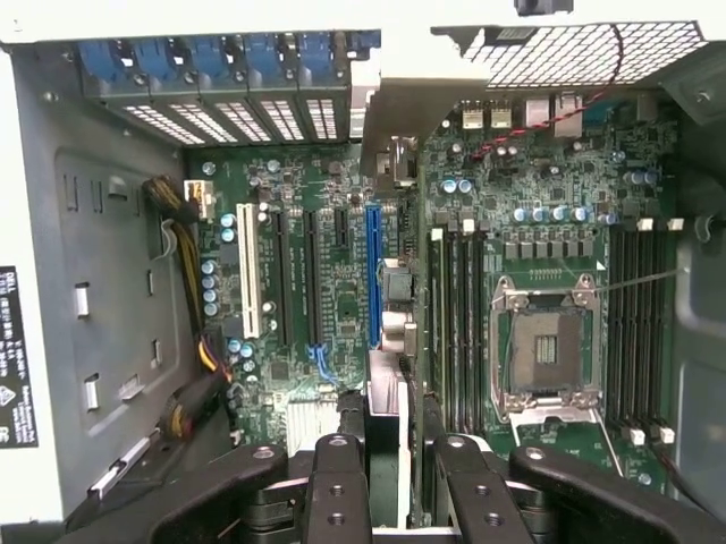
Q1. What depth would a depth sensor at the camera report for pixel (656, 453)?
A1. 30.7 cm.

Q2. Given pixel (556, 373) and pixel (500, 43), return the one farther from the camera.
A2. Pixel (556, 373).

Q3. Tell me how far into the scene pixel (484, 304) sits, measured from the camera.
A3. 30.2 cm.

